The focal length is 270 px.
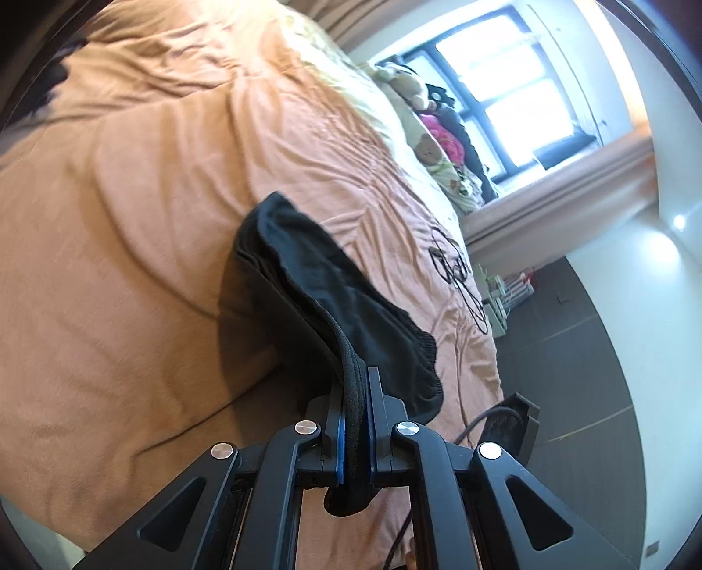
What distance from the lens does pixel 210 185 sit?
244 millimetres

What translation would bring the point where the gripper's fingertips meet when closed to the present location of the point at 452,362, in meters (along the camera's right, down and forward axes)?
(0.230, 0.099, 0.453)

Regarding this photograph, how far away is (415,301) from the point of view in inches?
21.80

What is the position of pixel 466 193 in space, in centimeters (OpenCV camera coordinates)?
(73.1, -71.0, 151.6)

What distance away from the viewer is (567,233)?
57.73 inches

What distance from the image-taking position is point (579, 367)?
1270 millimetres

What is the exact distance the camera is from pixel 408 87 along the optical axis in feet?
3.714

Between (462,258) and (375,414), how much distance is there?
1.042 metres

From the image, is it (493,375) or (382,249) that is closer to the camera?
(382,249)

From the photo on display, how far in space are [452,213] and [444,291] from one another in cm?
93.1

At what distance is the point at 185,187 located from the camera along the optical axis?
0.711 ft

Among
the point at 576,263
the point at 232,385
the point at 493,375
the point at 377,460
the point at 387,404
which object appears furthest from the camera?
the point at 576,263

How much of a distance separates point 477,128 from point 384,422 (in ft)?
8.720

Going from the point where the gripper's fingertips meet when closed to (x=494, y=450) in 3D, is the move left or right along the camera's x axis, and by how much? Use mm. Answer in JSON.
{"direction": "right", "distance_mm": 42}

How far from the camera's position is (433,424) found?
0.409 metres

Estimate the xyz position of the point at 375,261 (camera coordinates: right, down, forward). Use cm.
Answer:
(4.2, -7.7, 48.2)

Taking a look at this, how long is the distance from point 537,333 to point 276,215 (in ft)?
6.479

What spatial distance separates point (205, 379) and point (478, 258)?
6.201ft

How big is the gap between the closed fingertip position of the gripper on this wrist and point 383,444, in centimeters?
5.7

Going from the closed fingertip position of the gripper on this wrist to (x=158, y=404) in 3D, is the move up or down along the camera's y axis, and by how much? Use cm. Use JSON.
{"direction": "down", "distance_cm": 3.2}

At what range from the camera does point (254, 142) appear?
12.75 inches

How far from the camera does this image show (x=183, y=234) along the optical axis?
20.1cm

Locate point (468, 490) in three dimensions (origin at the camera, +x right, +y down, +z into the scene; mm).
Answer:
(35, 55, 61)

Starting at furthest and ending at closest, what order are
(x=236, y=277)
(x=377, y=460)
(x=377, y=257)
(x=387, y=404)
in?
(x=377, y=257) > (x=236, y=277) > (x=387, y=404) > (x=377, y=460)

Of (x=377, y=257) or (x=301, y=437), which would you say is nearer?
(x=301, y=437)

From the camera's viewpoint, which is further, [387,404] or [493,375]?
[493,375]

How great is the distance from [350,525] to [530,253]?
202.5 cm
